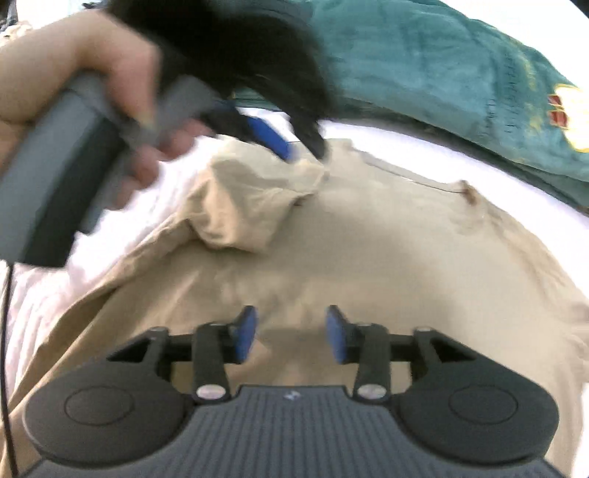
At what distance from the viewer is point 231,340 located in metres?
0.09

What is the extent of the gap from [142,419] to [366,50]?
0.47m

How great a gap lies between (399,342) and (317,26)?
0.45 metres

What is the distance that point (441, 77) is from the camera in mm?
329

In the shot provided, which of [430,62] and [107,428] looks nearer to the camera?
[107,428]

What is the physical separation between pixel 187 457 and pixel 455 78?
1.668ft

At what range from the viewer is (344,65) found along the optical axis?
357 mm

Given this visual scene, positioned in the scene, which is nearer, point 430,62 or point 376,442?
point 376,442

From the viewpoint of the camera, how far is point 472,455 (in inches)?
1.31

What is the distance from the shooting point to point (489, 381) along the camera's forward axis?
53 millimetres

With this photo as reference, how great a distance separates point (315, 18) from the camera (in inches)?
12.13

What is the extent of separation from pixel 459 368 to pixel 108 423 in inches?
3.45

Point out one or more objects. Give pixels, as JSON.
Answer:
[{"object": "garment", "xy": [368, 257]}]

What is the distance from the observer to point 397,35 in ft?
1.00

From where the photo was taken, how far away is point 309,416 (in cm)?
5.0

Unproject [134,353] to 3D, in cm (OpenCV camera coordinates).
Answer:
(-5.4, 3.3, 7.4)

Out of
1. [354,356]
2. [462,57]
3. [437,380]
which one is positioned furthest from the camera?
[462,57]

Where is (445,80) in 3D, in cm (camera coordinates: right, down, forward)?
(23.6, -28.0, 33.0)
